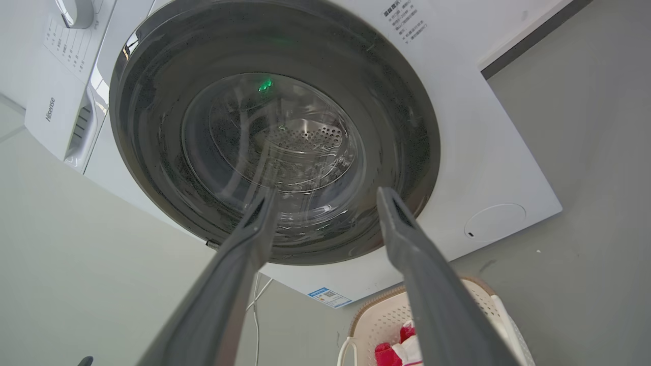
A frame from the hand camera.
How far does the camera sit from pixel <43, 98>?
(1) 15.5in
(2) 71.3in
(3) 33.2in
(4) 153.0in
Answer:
1
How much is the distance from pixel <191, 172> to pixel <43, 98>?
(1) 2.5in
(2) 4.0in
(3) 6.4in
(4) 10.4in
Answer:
4
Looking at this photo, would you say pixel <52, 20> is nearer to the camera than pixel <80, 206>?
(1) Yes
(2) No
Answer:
1
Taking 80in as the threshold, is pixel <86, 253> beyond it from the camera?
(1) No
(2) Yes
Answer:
1
